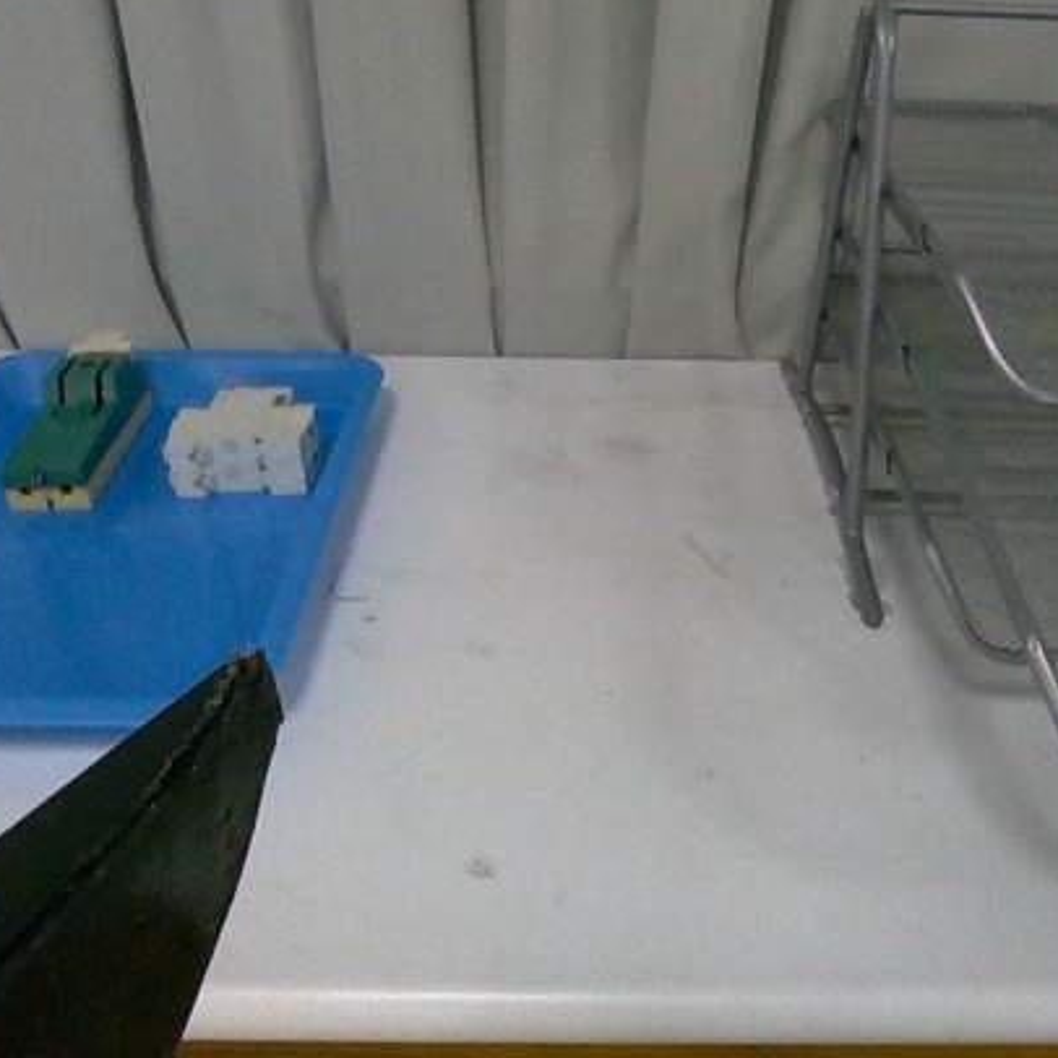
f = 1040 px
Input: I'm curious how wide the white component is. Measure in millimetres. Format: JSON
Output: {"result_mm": 82}
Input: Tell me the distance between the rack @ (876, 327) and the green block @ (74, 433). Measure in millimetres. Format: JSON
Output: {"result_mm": 442}
